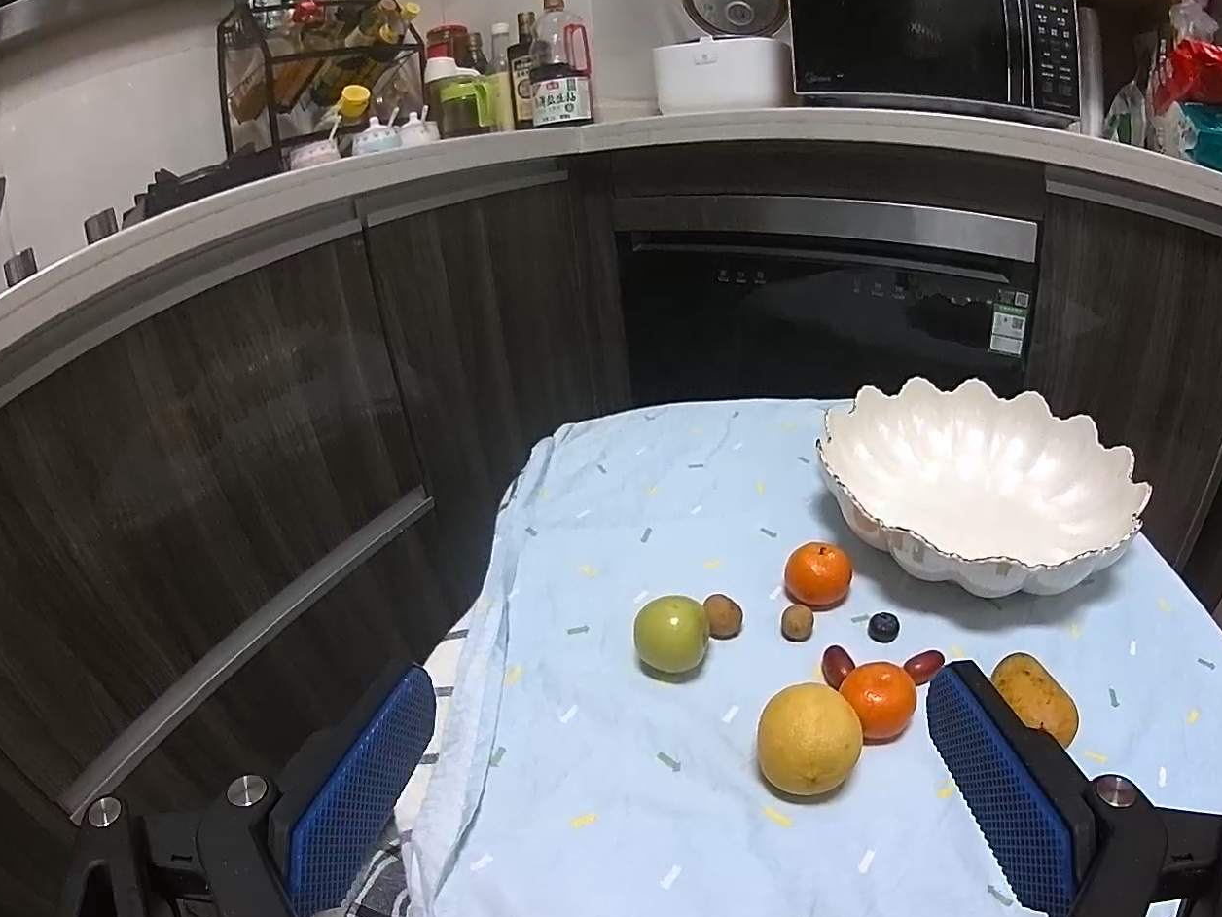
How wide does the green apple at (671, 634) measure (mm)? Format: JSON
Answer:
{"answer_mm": 45}
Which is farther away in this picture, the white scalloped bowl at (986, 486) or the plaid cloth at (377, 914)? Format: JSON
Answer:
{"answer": "white scalloped bowl"}
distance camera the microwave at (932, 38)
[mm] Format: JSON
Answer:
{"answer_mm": 613}
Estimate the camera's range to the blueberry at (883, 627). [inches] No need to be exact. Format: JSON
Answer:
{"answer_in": 14}
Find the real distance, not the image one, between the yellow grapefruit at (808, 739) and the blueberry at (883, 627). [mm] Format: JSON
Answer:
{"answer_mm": 133}
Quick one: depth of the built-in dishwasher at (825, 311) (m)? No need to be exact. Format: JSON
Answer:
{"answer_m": 0.75}
